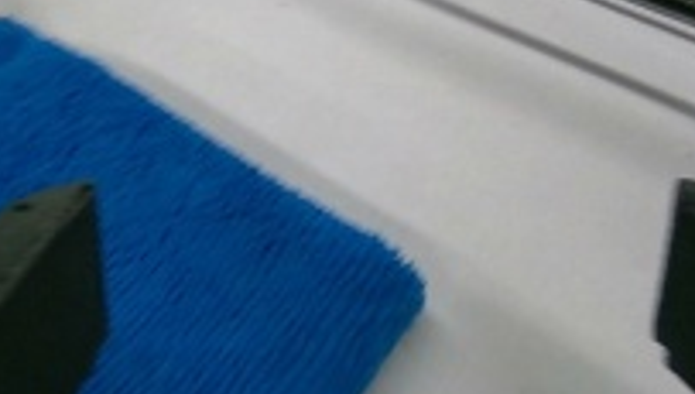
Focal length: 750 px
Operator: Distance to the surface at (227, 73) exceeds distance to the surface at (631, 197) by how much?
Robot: approx. 28 millimeters
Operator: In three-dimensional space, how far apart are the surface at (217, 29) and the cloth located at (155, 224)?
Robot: approx. 66 millimeters
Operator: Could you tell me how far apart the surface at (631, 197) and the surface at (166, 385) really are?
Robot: approx. 98 millimeters
